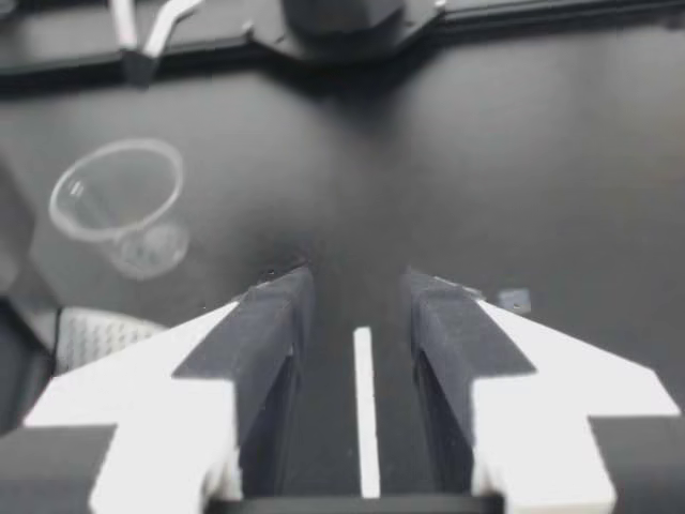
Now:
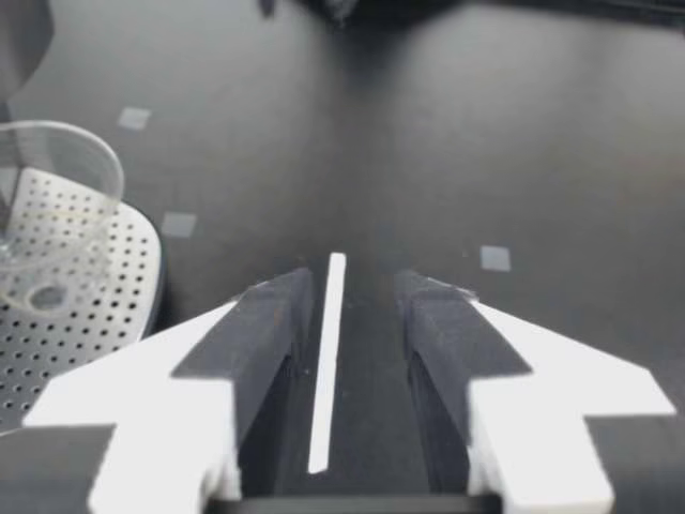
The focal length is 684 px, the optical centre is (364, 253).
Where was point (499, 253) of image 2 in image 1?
[518, 294]
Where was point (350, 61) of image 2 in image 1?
[343, 137]
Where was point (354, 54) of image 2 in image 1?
[346, 129]
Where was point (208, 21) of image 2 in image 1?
[206, 131]
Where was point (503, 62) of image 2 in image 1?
[490, 103]
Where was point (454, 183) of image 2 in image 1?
[461, 236]
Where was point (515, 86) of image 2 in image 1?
[505, 124]
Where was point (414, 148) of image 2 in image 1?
[417, 209]
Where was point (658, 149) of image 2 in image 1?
[660, 155]
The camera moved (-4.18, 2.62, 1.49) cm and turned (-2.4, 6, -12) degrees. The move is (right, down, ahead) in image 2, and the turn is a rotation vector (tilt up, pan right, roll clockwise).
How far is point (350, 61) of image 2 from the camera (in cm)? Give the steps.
In image 1: (343, 137)
Lens distortion: small
With the camera's turn undone = (343, 137) rotated by (2.4, -6, 12) degrees = (299, 97)
Shift in x = 299 − 350 = -51 px
Pixels from centre = 299 − 364 = -65 px
Depth = (focal length × move right − pixels from centre × move ahead) ÷ shift = (684 × (-4.18) − (-65) × 1.49) ÷ (-51) = (-2859.12 − (-96.85)) ÷ (-51) = -2762.27 ÷ (-51) = 54.2 cm
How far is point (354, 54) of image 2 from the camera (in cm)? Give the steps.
In image 1: (346, 129)
Lens distortion: small
With the camera's turn undone = (346, 129) rotated by (2.4, -6, 12) degrees = (304, 90)
Shift in x = 304 − 354 = -50 px
Pixels from centre = 304 − 364 = -60 px
Depth = (focal length × move right − pixels from centre × move ahead) ÷ shift = (684 × (-4.18) − (-60) × 1.49) ÷ (-50) = (-2859.12 − (-89.4)) ÷ (-50) = -2769.72 ÷ (-50) = 55.4 cm
